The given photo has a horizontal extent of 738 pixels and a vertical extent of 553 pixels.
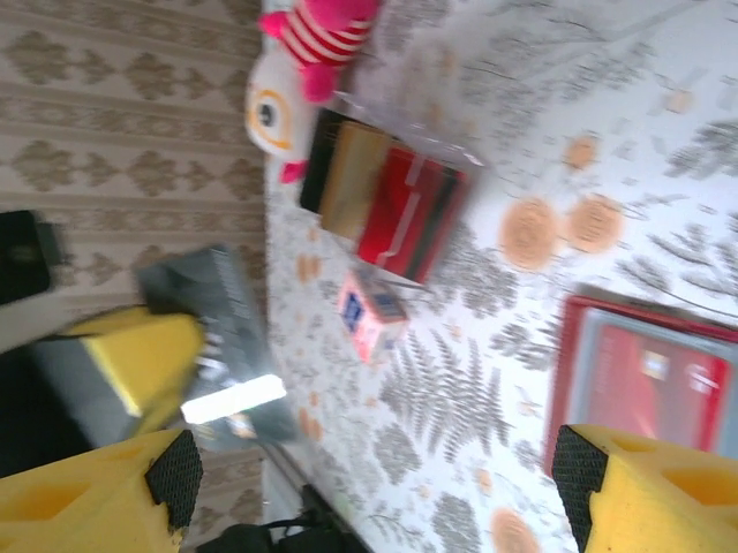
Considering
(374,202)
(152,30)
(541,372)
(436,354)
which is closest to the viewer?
(541,372)

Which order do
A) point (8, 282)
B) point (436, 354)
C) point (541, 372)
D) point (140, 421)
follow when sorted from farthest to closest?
point (436, 354) > point (541, 372) > point (8, 282) > point (140, 421)

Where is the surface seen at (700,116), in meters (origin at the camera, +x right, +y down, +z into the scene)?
(0.136, -0.066, 0.184)

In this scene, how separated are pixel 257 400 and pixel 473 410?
0.587ft

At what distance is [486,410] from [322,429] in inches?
11.57

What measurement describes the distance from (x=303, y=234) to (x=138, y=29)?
0.408 metres

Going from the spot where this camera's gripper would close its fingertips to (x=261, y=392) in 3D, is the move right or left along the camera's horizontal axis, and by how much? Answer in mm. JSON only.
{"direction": "left", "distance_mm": 45}

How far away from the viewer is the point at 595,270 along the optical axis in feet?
0.746

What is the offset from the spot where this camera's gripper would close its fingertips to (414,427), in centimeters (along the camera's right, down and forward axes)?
(3.4, 9.0, 27.9)

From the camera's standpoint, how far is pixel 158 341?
0.173 meters

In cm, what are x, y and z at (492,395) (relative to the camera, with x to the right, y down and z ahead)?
(7.9, 7.8, 29.4)

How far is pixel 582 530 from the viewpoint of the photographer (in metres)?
0.084

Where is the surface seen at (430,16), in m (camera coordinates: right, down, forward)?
(0.043, -0.193, 0.333)

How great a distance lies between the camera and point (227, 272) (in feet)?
0.555

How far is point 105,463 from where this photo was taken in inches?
2.88

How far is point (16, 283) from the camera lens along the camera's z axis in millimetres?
202

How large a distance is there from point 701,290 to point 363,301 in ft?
0.797

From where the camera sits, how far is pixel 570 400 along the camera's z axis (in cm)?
23.4

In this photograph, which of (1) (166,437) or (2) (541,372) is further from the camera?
(2) (541,372)

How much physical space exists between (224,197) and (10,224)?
54.0 cm

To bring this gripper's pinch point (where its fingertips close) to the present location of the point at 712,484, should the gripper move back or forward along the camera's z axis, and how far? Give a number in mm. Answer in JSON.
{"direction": "back", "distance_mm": 23}

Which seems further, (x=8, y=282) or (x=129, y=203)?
(x=129, y=203)

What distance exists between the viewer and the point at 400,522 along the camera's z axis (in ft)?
1.299

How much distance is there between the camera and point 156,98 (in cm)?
66.7

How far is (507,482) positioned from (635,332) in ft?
0.457

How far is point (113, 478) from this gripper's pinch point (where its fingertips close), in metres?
0.048

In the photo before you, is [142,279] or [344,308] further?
[344,308]
